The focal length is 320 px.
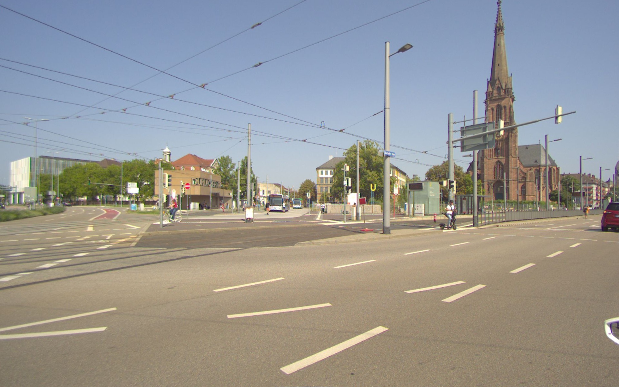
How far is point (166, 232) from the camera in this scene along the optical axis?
1568cm

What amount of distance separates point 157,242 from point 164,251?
235cm

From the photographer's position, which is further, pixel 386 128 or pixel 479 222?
pixel 479 222

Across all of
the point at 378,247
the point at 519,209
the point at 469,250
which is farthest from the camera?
the point at 519,209

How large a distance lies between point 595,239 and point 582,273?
759 cm

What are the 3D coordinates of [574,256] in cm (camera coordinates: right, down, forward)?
(696, 156, 842)

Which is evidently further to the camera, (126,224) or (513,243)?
(126,224)

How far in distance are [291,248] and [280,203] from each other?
43959mm

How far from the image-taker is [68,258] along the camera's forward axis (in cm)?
848

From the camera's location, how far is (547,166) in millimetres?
35134

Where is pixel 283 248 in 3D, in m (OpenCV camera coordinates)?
(-0.92, 1.63, 10.20)

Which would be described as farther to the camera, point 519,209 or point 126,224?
point 519,209

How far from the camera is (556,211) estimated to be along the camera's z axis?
126 ft

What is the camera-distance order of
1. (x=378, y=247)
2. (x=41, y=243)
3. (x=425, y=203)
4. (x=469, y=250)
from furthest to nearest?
1. (x=425, y=203)
2. (x=41, y=243)
3. (x=378, y=247)
4. (x=469, y=250)

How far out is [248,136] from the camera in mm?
25732

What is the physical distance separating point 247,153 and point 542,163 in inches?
1278

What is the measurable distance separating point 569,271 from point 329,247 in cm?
623

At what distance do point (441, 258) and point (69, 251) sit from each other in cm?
1066

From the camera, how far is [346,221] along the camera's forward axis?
25993 mm

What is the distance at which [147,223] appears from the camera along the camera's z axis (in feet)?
67.0

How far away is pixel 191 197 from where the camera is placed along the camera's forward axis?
66.3 m

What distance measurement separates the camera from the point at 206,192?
66.7 meters

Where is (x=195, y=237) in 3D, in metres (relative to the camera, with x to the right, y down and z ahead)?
(-5.03, 1.72, 13.78)
